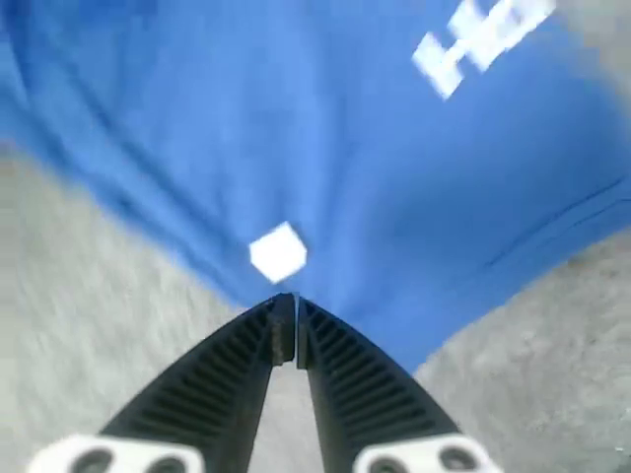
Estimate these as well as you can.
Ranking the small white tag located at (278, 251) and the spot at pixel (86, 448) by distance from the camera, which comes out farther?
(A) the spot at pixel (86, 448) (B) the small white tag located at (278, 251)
B
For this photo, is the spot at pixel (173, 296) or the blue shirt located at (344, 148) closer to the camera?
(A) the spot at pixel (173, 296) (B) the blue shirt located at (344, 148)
B
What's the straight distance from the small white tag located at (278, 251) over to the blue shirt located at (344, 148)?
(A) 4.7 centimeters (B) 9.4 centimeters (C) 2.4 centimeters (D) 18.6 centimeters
A
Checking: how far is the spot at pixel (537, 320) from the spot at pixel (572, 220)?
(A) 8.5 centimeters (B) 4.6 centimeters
B
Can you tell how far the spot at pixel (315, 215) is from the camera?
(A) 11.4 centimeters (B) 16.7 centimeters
B
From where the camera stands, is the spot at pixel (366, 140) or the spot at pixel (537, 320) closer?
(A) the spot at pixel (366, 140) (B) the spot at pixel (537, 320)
A
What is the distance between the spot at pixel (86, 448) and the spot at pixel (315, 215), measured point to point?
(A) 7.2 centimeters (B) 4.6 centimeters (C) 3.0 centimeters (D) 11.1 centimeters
D
